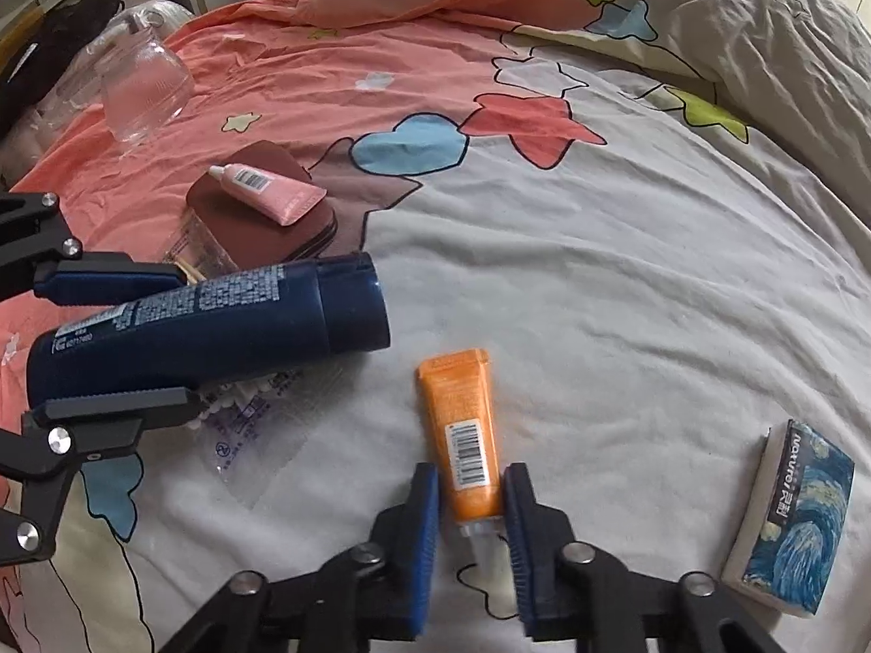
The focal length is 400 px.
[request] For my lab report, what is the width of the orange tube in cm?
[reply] 1.9 centimetres
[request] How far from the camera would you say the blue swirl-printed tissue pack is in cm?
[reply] 9.2 centimetres
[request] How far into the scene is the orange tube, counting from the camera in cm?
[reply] 13.2 centimetres
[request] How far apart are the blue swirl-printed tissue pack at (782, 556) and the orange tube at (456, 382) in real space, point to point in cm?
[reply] 12.8 centimetres
